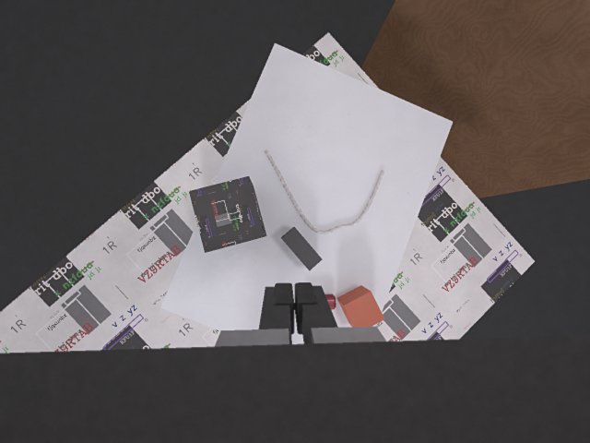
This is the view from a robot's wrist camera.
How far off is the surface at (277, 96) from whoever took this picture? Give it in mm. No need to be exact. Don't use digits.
Four hundred twenty-five millimetres.
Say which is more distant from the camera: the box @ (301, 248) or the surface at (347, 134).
The surface at (347, 134).
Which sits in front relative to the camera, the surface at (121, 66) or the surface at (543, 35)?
The surface at (543, 35).
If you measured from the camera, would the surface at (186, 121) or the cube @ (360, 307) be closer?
The cube @ (360, 307).
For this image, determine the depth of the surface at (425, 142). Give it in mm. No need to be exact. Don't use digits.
Four hundred thirty-eight millimetres.
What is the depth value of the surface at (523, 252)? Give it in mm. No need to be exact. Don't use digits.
Four hundred forty-two millimetres.
